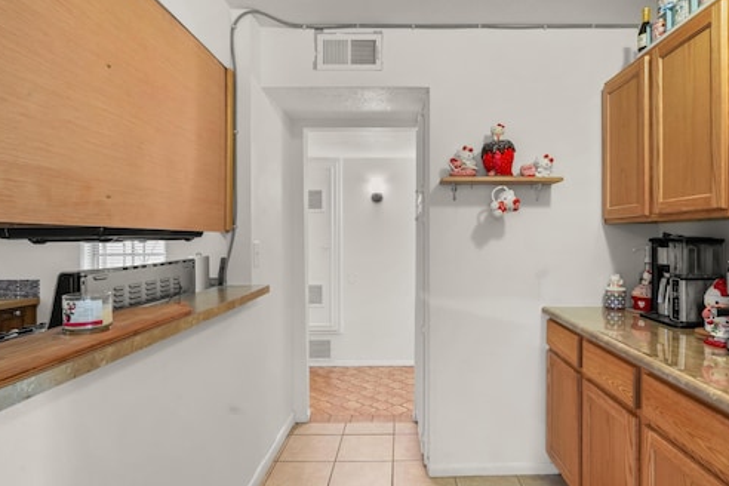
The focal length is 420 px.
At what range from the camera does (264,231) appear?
2486 mm

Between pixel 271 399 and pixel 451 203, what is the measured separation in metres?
1.54

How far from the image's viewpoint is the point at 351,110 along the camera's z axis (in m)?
2.77

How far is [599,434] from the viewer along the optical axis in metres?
1.60

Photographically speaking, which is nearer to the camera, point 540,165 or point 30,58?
point 30,58

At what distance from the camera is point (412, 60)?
92.1 inches

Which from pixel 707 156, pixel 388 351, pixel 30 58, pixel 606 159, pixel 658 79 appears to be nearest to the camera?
pixel 30 58

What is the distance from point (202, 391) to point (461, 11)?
2.15 meters

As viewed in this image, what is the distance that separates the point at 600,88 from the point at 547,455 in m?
2.04

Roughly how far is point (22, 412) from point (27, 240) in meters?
0.46

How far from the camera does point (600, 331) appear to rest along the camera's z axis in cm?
163

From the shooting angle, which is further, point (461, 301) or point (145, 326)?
point (461, 301)

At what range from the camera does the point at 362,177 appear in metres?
4.37

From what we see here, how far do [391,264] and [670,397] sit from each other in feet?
10.8

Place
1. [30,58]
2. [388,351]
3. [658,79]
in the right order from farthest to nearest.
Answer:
[388,351] → [658,79] → [30,58]

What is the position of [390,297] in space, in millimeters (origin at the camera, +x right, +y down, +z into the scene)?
(288, 569, 4391)

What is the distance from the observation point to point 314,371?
425 centimetres

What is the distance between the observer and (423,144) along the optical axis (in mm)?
2564

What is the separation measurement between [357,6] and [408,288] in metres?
2.79

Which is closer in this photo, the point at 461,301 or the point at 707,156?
the point at 707,156

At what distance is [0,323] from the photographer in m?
1.10

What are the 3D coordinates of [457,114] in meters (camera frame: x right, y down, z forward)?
(0.52, -0.70, 2.30)

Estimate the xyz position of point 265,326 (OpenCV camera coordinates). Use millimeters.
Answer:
(-542, 476, 2446)
